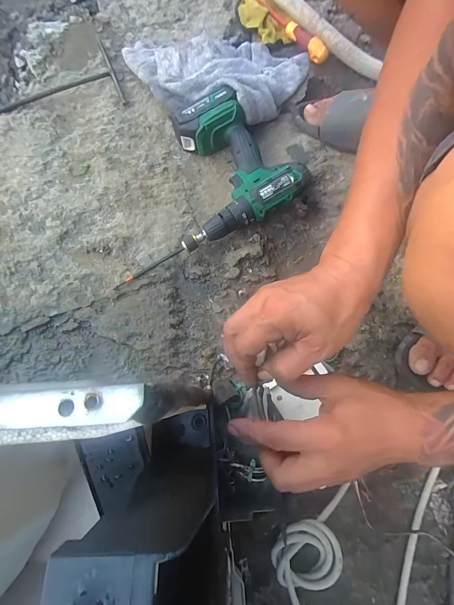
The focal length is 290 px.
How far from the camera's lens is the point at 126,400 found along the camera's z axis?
86mm

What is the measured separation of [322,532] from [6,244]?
635mm

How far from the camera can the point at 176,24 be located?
646mm

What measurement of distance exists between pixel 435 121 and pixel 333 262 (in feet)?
0.395

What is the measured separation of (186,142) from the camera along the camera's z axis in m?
0.502

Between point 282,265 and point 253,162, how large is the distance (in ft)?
0.576

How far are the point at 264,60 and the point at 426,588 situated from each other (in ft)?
2.772

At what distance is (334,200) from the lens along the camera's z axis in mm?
516

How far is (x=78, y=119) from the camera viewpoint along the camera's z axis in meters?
0.589

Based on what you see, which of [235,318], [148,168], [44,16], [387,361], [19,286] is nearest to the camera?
[235,318]

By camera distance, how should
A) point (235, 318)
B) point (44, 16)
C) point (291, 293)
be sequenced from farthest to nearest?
point (44, 16), point (235, 318), point (291, 293)

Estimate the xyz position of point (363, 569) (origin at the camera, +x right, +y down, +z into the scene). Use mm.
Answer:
(170, 333, 360)

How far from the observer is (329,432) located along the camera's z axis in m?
0.235

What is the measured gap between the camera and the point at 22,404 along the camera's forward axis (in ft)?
0.281

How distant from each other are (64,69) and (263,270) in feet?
2.040

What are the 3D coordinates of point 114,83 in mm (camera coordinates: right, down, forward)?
(-230, -448, 596)

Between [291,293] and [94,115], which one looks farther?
[94,115]

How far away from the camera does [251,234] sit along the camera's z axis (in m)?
0.502

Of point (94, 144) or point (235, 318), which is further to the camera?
point (94, 144)

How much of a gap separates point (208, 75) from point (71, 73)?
1.135ft

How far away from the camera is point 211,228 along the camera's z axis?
464 millimetres

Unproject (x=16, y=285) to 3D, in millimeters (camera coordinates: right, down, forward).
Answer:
(-350, -28, 482)

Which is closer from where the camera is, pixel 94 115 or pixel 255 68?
pixel 255 68
